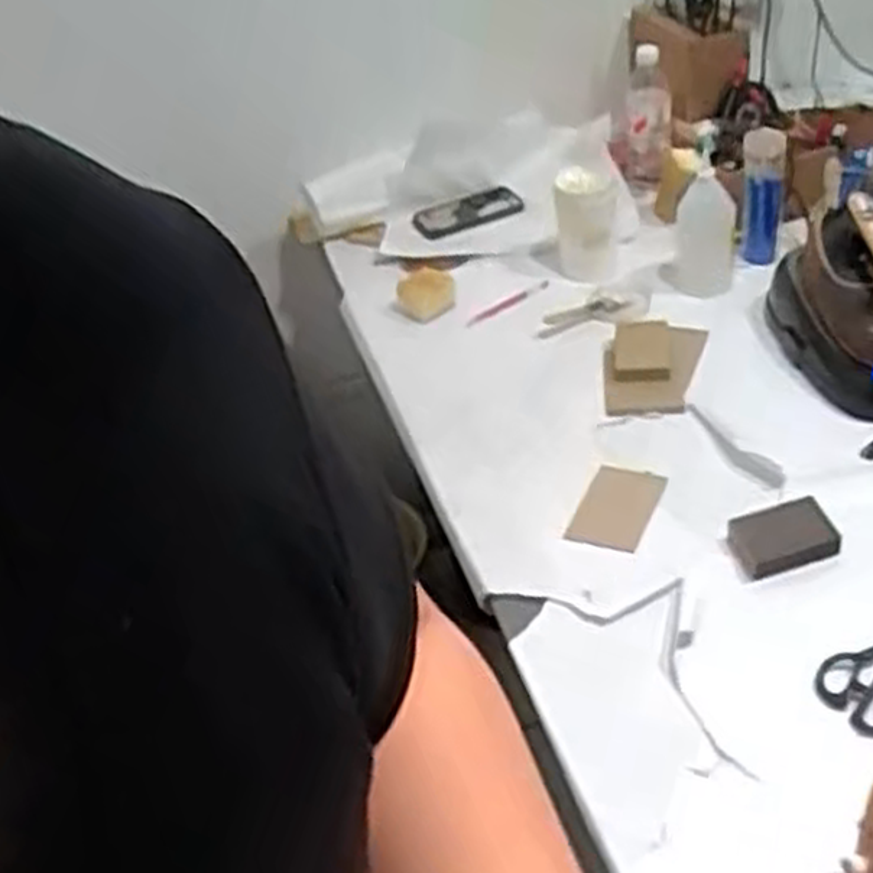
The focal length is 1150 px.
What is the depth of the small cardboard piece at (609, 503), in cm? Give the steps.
Edges: (635, 470), (597, 547)
True size ~ 9.2 cm
Size in the image = sqrt((635 - 597)**2 + (547 - 470)**2) = 86 px
Distance from the camera = focal length * true size / size in the image = 1150 * 9.2 / 86 = 123.0 cm
